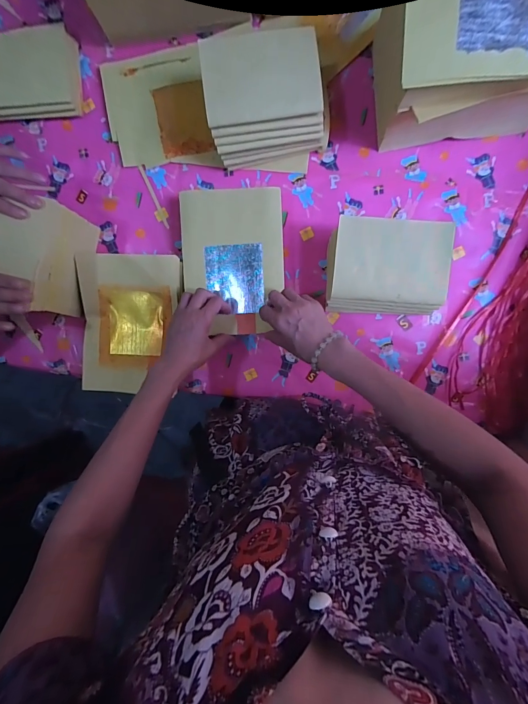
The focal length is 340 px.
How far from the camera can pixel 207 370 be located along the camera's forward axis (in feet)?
1.98

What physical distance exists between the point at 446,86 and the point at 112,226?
20.77 inches

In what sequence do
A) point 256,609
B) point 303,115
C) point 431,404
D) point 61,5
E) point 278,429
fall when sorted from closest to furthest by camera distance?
point 256,609
point 431,404
point 278,429
point 303,115
point 61,5

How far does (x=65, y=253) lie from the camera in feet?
1.71

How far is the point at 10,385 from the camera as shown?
141.8cm

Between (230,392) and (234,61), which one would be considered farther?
(230,392)

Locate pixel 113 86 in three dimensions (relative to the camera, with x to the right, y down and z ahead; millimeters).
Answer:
(-244, -430, 553)

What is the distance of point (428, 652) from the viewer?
168 mm

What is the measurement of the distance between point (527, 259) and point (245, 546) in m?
0.62

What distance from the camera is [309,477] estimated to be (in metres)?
0.29

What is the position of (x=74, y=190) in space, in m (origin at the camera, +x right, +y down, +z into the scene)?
(-0.324, -0.276, 0.582)

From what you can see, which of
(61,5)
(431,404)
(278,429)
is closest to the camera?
(431,404)

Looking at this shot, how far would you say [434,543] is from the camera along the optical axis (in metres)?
0.22

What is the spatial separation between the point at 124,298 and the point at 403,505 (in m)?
0.50

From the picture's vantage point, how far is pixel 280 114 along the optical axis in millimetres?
480

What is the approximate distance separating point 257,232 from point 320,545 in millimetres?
452

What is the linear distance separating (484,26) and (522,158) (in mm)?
243

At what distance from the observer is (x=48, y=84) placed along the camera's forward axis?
527mm

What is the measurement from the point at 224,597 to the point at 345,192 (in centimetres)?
57.1

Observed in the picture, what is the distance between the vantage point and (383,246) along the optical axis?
48.5 centimetres

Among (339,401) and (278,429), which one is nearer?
(278,429)

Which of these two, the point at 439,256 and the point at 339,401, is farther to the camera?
the point at 339,401

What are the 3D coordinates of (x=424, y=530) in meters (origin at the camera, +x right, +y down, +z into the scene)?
(0.109, 0.120, 0.230)
